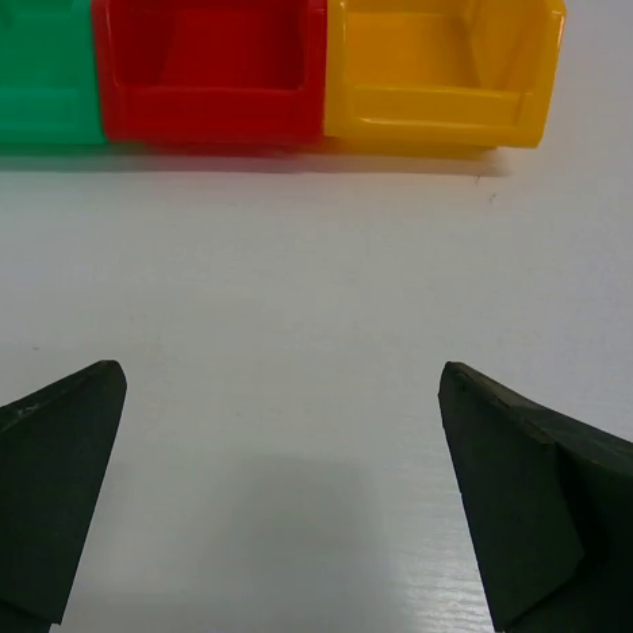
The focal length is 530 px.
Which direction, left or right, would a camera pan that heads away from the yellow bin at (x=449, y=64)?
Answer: Left.
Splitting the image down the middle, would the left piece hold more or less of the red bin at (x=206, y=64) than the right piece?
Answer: More.
